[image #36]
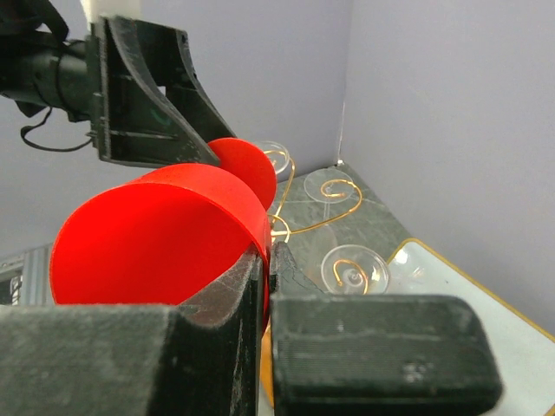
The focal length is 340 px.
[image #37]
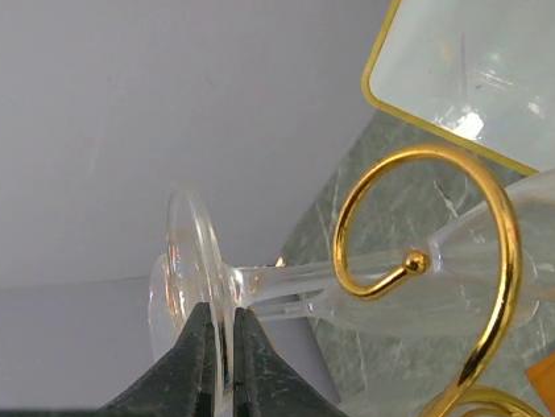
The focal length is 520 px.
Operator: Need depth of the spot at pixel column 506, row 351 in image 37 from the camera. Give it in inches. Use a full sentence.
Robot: From the lens, the spot at pixel column 506, row 351 in image 37 is about 18.2 inches away.
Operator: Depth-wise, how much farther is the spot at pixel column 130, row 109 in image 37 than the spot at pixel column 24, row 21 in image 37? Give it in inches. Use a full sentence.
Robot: The depth of the spot at pixel column 130, row 109 in image 37 exceeds that of the spot at pixel column 24, row 21 in image 37 by 3.9 inches.
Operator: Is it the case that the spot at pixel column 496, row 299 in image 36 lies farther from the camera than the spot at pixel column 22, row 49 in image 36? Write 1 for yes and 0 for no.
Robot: 1
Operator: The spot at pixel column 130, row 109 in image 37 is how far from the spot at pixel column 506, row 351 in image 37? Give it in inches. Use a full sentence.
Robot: The direct distance between the spot at pixel column 506, row 351 in image 37 and the spot at pixel column 130, row 109 in image 37 works out to 16.0 inches.
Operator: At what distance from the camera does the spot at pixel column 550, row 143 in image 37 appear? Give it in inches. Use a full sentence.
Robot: From where the picture was taken, the spot at pixel column 550, row 143 in image 37 is about 14.5 inches away.
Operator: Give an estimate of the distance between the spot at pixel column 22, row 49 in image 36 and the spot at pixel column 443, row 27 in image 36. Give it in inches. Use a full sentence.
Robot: The 3D distance between the spot at pixel column 22, row 49 in image 36 and the spot at pixel column 443, row 27 in image 36 comes to 21.5 inches.
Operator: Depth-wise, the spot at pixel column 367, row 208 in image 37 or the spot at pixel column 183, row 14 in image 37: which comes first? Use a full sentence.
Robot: Looking at the spot at pixel column 367, row 208 in image 37 and the spot at pixel column 183, row 14 in image 37, what sits nearer the lens is the spot at pixel column 183, row 14 in image 37.
